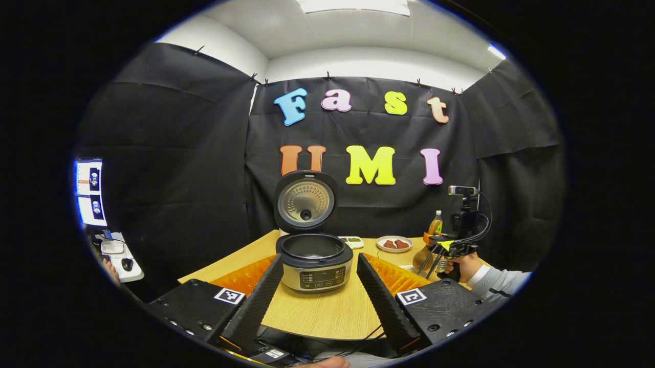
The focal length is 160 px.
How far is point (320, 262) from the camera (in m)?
0.364
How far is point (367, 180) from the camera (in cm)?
105.9
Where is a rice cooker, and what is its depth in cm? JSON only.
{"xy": [310, 246], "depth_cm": 49.7}
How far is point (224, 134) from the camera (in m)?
0.875
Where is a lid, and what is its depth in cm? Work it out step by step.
Location: (305, 196)
Endpoints: (276, 201), (336, 203)
Apparent span = sqrt((336 - 276)^2 + (203 - 201)^2) = 60 px
Real span: about 19.5 cm
Depth = focal length * real span / apparent span = 160 * 19.5 / 60 = 52.0 cm
